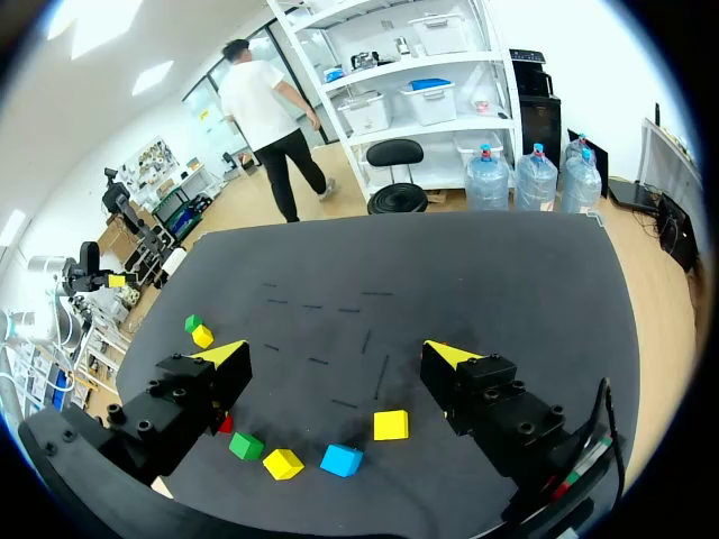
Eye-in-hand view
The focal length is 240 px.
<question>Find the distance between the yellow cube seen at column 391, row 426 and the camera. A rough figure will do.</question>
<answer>roughly 0.19 m</answer>
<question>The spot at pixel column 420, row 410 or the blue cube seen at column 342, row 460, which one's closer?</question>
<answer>the blue cube seen at column 342, row 460</answer>
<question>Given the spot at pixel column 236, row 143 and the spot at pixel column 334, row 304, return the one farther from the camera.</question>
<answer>the spot at pixel column 236, row 143</answer>
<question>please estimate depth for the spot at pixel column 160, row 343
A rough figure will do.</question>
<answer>roughly 0.47 m</answer>
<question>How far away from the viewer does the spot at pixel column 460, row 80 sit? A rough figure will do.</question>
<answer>roughly 1.13 m</answer>
